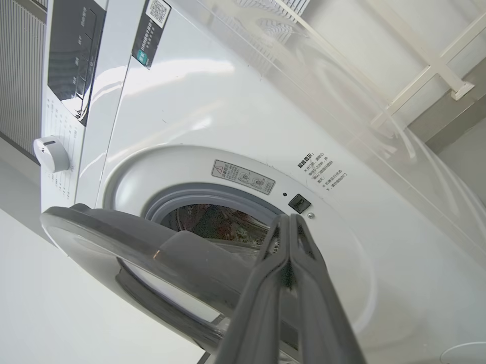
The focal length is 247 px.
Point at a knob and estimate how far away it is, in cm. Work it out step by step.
Location: (51, 151)
Edge pixels: (45, 137), (58, 171)
Size in pixels = √((58 − 45)² + (171 − 137)²) = 36 px
Physical size ≈ 5.3 cm
Depth = focal length × physical size ÷ size in pixels = 247 × 5.3 ÷ 36 = 36.4 cm
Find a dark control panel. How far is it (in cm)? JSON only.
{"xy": [71, 51], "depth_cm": 27.3}
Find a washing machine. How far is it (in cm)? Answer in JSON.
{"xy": [201, 101], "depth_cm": 25.5}
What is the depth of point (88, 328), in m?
1.36
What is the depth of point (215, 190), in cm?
33.5
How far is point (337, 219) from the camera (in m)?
0.30
